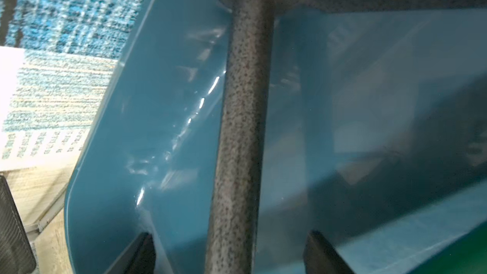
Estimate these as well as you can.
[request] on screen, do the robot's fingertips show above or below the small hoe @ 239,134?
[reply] Below.
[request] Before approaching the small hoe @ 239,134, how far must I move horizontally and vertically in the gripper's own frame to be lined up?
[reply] Right 0.004 m and up 0.025 m.
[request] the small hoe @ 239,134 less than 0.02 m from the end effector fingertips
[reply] No.
